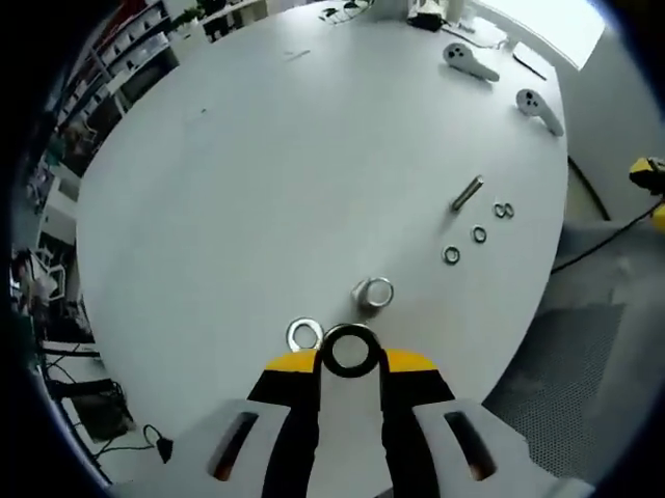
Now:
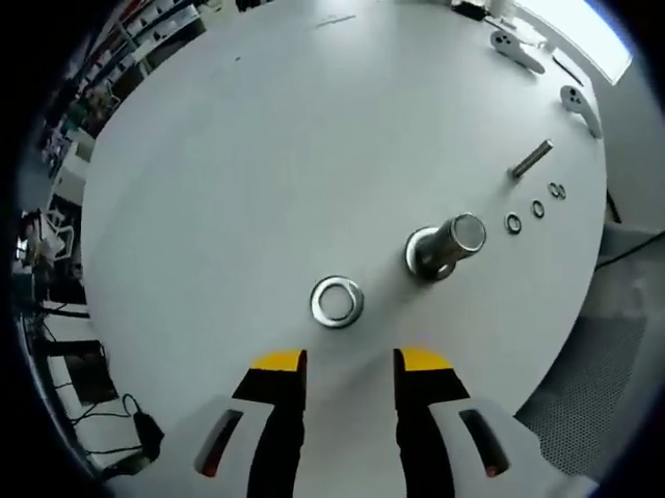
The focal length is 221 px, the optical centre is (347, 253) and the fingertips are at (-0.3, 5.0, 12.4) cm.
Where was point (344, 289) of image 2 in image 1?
[310, 327]
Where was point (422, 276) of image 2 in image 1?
[368, 311]
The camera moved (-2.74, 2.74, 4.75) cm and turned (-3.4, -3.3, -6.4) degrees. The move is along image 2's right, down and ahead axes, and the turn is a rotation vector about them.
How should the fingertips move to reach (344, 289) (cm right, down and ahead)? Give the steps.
Match in image 1: (310, 327)
Lens distortion: too large to triangulate
Estimated depth ≈ 14.9 cm
Right of the camera = (x − centre x) × depth / focal length = (344 − 347) × 14.9 / 221 = -0.2 cm
Down from the camera = (y − centre y) × depth / focal length = (289 − 253) × 14.9 / 221 = 2.4 cm
From the fingertips = (right, down, depth) − fingertips = (-0.2, 2.4, 14.9) − (-0.3, 5.0, 12.4) = (0.1, -2.6, 2.5) cm
Is that point where the fingertips would close? no
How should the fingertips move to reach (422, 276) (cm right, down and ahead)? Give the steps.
Match in image 1: (368, 311)
Lens distortion: too large to triangulate
Estimated depth ≈ 14.1 cm
Right of the camera ≈ 5.0 cm
Down from the camera ≈ 1.5 cm
From the fingertips = (right, down, depth) − fingertips = (5.0, 1.5, 14.1) − (-0.3, 5.0, 12.4) = (5.3, -3.5, 1.7) cm
Is that point where the fingertips would close? no
